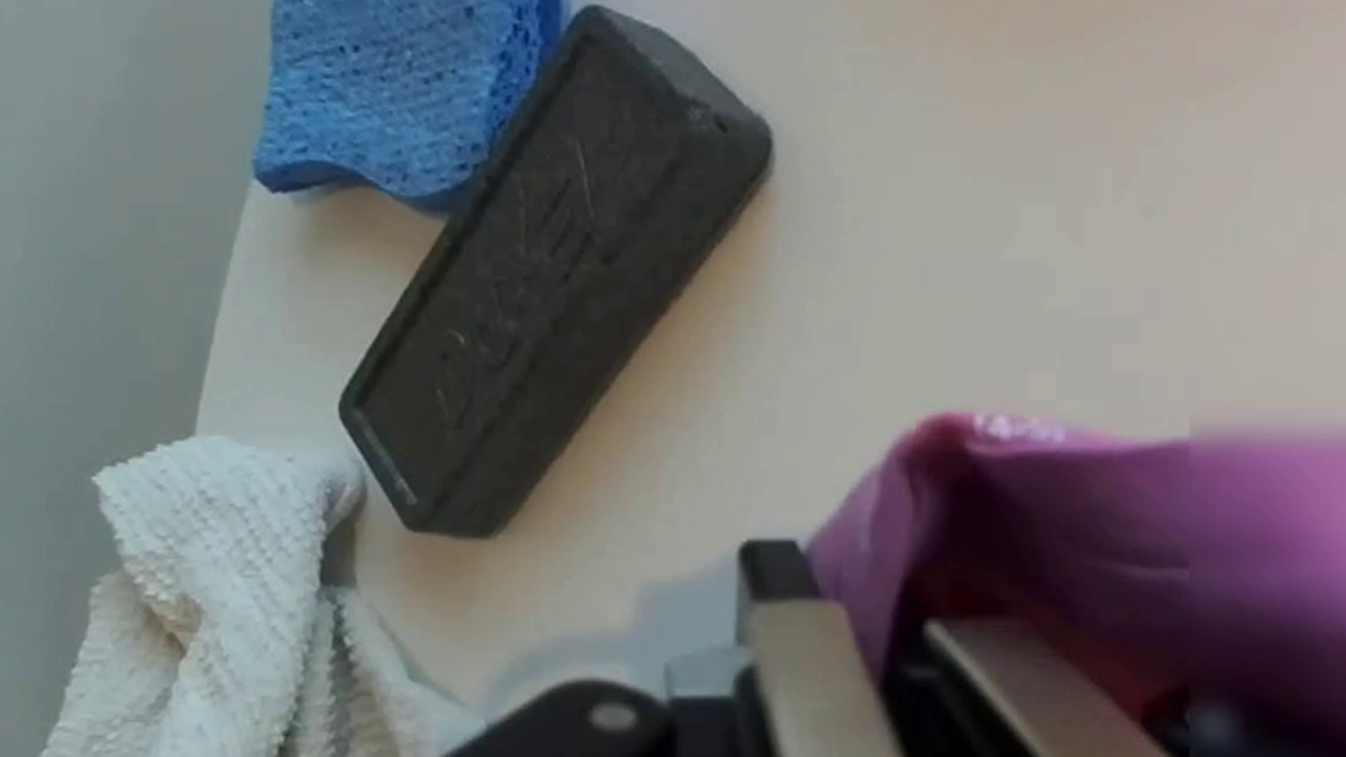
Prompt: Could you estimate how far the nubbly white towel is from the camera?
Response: Roughly 12.7 inches.

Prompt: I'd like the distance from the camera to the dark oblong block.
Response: Roughly 11.4 inches.

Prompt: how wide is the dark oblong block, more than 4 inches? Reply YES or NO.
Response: NO.

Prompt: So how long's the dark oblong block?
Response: Roughly 5.1 inches.

